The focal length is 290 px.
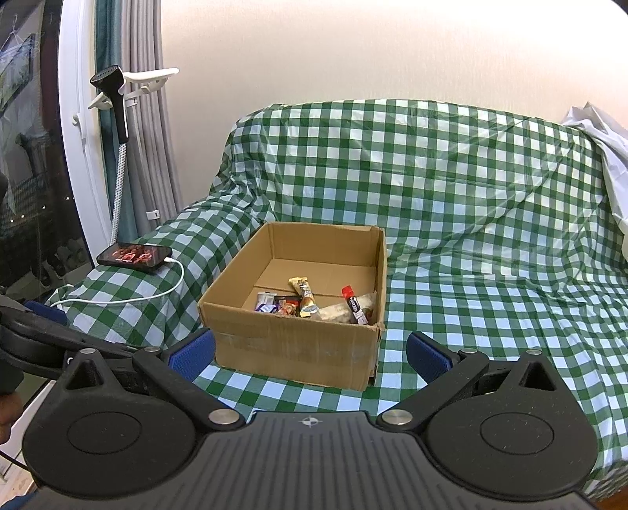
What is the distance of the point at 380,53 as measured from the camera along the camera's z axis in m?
0.725

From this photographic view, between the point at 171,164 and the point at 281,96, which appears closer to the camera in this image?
the point at 281,96

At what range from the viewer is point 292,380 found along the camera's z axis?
448mm

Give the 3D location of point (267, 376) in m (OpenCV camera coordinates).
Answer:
(-0.073, 0.189, 0.458)

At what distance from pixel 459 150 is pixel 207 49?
94.4cm

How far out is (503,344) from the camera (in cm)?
46.7

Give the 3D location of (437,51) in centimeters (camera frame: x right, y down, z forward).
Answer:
(38.7, -64.8, 67.0)

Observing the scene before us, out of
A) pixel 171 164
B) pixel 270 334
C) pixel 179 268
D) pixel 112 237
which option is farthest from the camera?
pixel 171 164

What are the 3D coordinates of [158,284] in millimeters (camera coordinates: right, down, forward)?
(-269, 39, 470)

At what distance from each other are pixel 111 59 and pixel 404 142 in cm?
101.6

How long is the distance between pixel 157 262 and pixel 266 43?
82.0 centimetres

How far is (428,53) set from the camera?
682 millimetres

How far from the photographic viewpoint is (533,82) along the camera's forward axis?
61.2cm

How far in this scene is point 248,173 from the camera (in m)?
0.843

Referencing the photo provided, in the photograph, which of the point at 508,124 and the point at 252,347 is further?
the point at 508,124

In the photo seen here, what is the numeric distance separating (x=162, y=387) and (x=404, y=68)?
3.174 feet

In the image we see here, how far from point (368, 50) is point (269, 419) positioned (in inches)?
38.74

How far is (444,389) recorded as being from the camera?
0.066 m

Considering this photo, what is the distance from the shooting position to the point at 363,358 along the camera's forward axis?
1.298 feet

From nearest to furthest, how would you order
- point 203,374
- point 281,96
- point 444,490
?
point 444,490
point 203,374
point 281,96

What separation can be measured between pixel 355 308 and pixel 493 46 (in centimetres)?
92.3

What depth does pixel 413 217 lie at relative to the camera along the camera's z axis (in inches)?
29.34

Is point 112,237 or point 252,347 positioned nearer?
point 252,347
